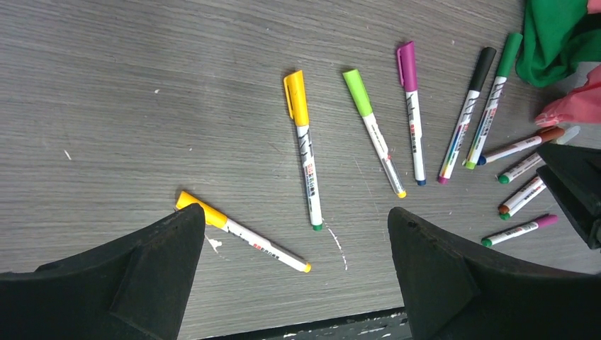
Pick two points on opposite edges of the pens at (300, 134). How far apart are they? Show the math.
Actual span ≈ 13.8 cm
Edge pixels: (292, 73), (313, 229)
Span in pixels = √((313 − 292)² + (229 − 73)²) = 157 px
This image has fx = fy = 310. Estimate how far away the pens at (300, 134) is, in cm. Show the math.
Depth = focal length × actual span / span in pixels = 310 × 13.8 / 157 = 27.2 cm
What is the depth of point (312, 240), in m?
0.294
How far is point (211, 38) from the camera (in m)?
0.207
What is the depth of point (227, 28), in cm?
20.9
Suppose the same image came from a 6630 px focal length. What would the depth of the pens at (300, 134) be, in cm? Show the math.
Depth = focal length × actual span / span in pixels = 6630 × 13.8 / 157 = 582.8 cm
